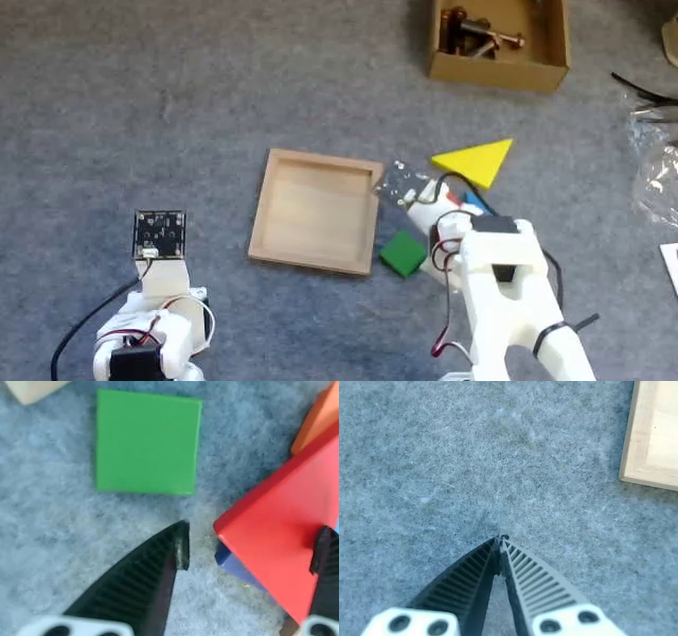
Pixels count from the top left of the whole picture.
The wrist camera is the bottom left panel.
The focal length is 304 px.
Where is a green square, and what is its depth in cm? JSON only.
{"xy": [148, 441], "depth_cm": 10.5}
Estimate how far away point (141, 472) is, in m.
0.108
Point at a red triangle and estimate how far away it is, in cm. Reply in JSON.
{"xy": [295, 514], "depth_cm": 10.9}
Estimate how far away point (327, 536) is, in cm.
10.9
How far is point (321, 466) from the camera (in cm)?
10.7
